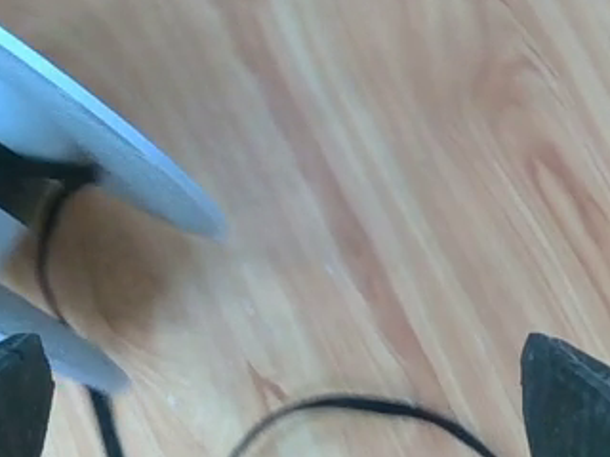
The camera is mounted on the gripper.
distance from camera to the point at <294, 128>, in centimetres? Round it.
38cm
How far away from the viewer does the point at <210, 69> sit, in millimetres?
391mm
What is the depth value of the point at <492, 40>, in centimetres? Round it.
39cm
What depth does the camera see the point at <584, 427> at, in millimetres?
116mm
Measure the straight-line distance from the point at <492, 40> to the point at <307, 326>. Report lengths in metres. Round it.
0.16m
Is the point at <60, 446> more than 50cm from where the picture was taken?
no
